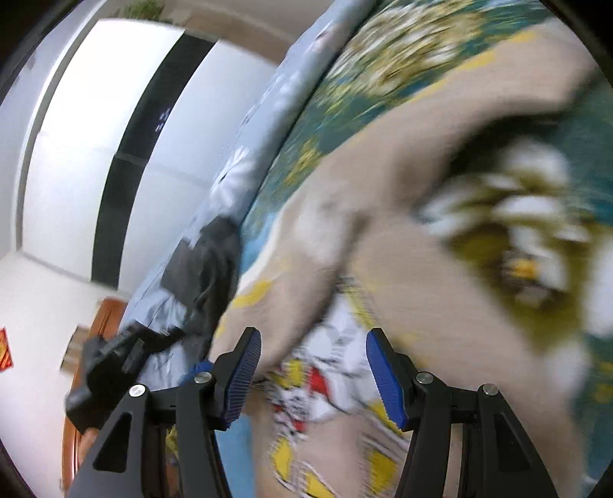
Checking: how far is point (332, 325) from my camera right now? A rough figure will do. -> 19 centimetres.
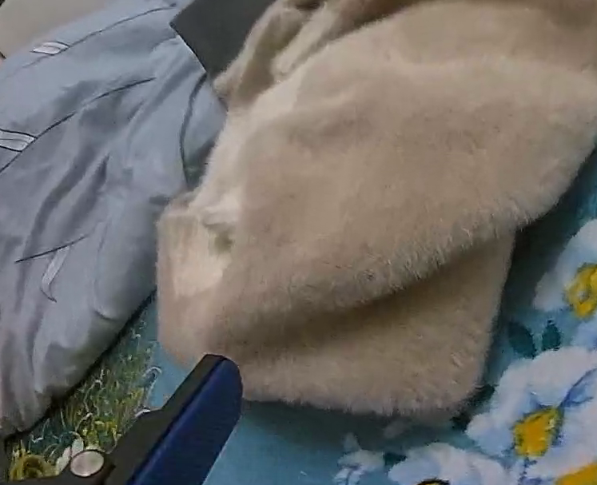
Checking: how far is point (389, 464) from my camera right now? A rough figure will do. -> 22 centimetres.
